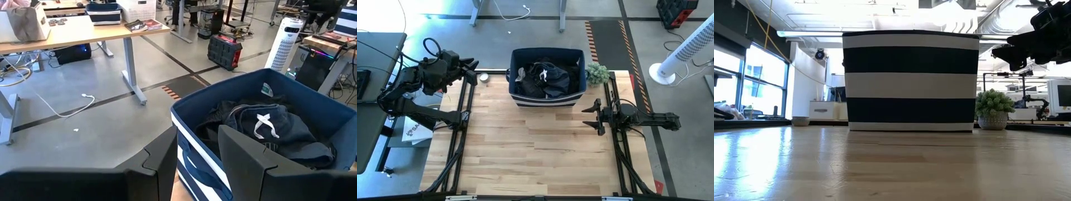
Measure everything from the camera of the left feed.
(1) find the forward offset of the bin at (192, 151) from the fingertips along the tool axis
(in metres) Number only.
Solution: 0.185
